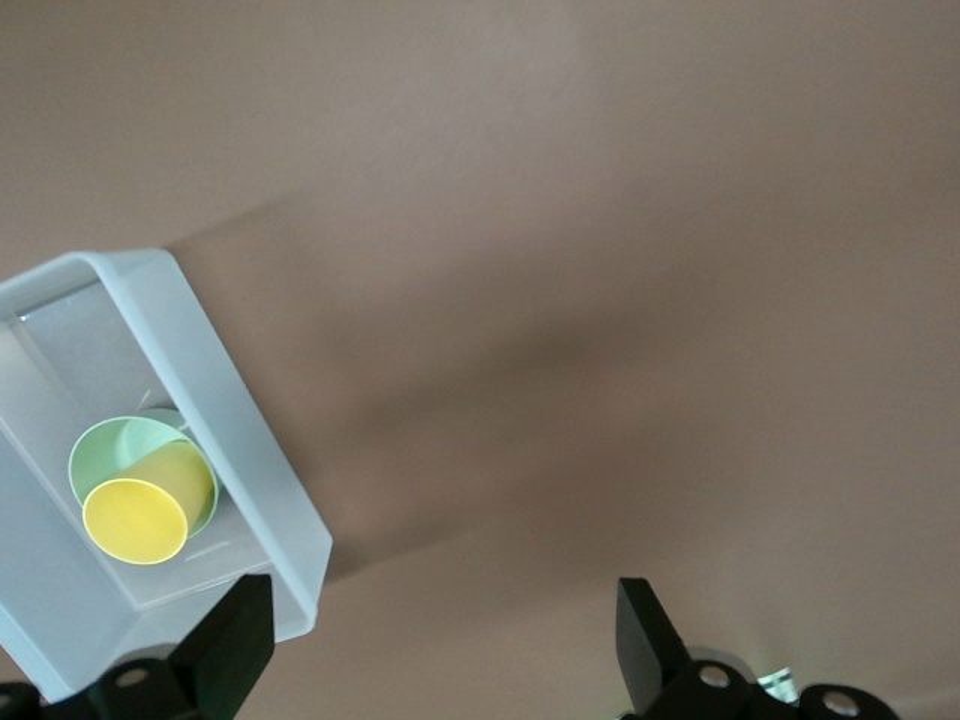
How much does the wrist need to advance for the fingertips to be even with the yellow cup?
27.2 centimetres more.
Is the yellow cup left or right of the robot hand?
I'm going with left.
